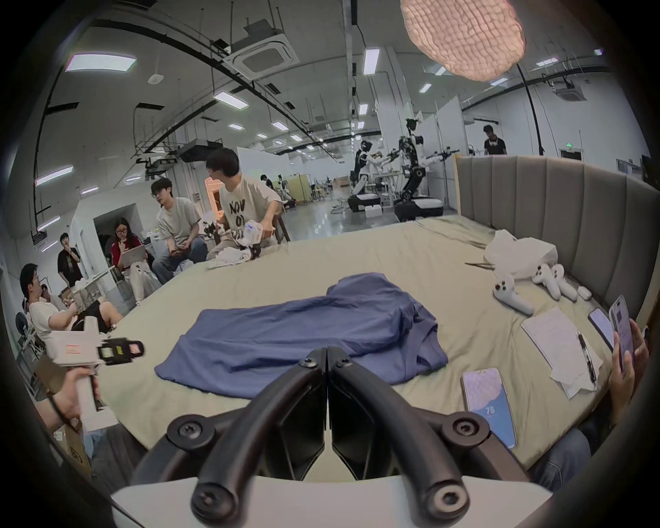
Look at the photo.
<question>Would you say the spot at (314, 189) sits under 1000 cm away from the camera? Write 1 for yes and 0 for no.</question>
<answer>1</answer>
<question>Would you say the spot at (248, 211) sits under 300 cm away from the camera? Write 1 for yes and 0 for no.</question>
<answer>1</answer>
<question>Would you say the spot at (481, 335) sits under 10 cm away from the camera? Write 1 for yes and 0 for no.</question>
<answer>0</answer>
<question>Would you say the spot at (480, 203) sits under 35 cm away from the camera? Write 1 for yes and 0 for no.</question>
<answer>0</answer>
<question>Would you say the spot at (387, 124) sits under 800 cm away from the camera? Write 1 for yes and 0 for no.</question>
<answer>1</answer>
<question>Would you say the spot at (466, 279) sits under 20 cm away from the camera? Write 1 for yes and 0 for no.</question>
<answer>0</answer>
